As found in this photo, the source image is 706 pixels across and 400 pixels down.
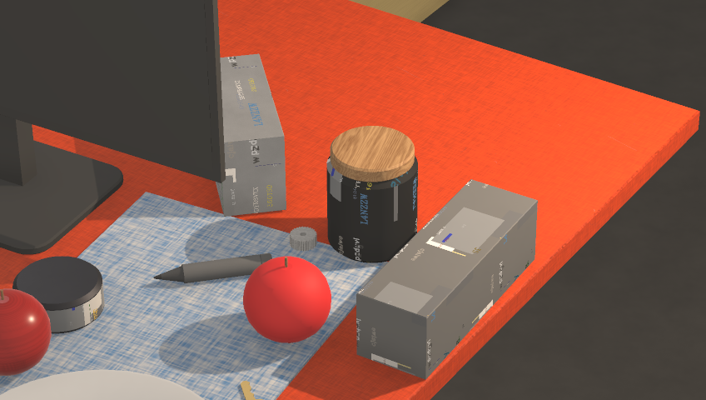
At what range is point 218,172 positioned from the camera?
212.4 centimetres

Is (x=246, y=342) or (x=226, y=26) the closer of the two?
(x=246, y=342)

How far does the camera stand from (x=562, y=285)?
3.256m

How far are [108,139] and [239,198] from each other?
0.501ft

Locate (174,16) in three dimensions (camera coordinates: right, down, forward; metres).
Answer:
(-0.165, -0.169, 2.050)

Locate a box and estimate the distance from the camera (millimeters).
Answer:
[445,278], 2044 millimeters

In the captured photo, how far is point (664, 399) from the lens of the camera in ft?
9.960

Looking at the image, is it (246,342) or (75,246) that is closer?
(246,342)

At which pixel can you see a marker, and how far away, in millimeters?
(215, 269), 2150 millimeters

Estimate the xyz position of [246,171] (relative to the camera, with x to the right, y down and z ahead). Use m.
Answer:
(-0.106, -0.029, 2.226)

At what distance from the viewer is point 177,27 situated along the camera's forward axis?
80.91 inches

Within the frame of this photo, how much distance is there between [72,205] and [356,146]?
12.27 inches

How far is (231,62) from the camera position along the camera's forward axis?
2331 millimetres

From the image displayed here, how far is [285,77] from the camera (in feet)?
8.150

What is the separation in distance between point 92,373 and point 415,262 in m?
0.314

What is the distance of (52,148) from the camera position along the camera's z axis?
234.7cm

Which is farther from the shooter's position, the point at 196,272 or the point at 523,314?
the point at 523,314

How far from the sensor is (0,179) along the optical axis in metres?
2.298

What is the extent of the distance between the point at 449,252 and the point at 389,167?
10.8cm
